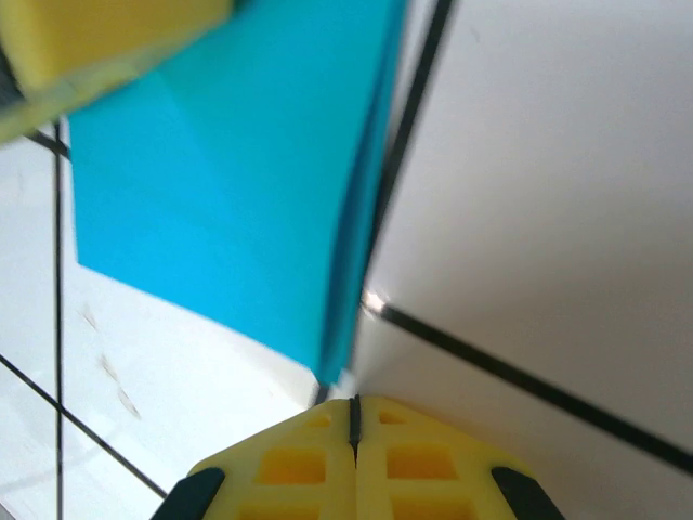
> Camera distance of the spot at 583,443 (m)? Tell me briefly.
In this image, the depth of the spot at 583,443 is roughly 0.075 m.
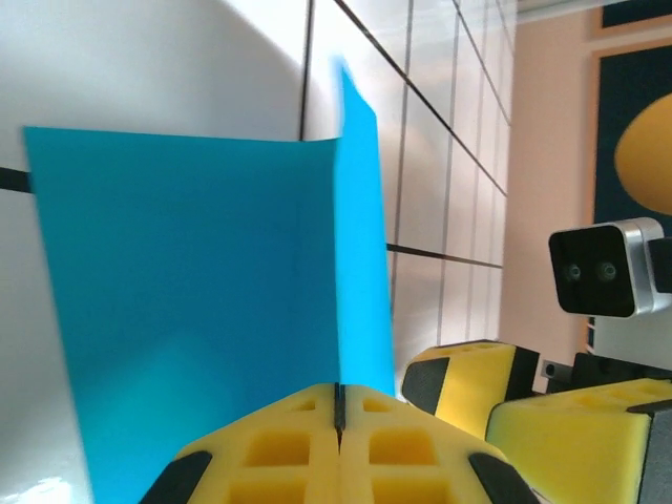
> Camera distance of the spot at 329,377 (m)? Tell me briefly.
In this image, the depth of the spot at 329,377 is roughly 0.171 m.
